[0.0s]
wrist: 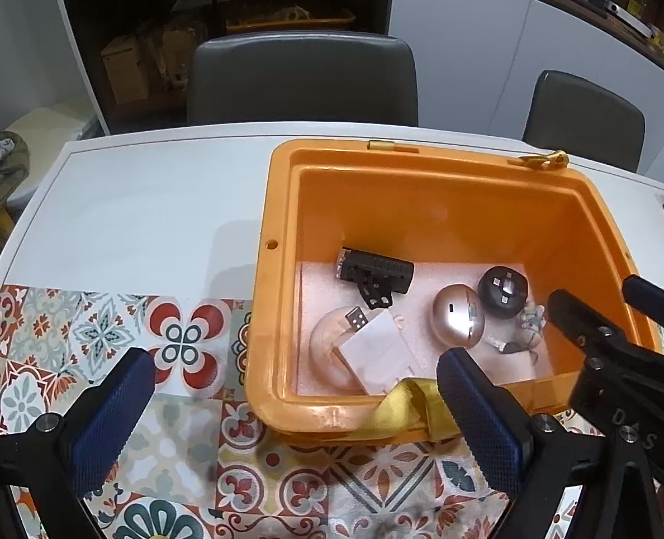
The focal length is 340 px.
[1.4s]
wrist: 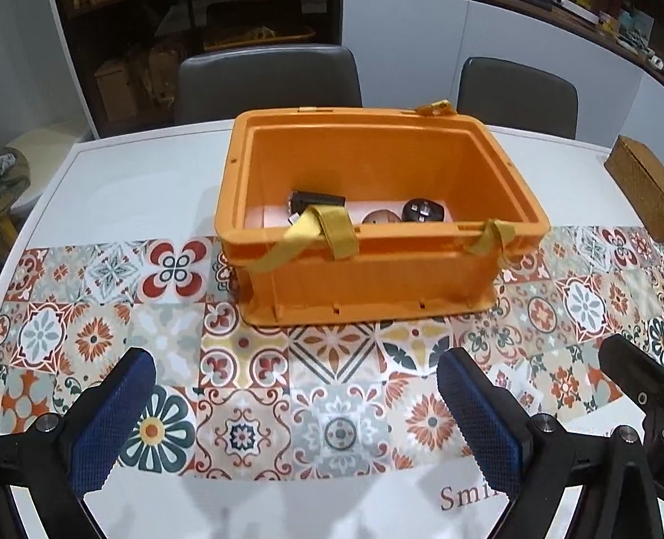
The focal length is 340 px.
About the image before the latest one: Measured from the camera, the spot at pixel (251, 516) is 22 centimetres away.
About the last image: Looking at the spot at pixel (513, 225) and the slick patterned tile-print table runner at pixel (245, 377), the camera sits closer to the spot at pixel (513, 225).
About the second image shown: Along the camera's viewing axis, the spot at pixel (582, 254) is 45 centimetres out.
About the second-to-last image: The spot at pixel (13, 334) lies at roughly 27 centimetres from the camera.
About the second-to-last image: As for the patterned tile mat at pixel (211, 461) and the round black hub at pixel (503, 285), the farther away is the round black hub.
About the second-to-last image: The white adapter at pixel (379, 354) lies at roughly 25 centimetres from the camera.
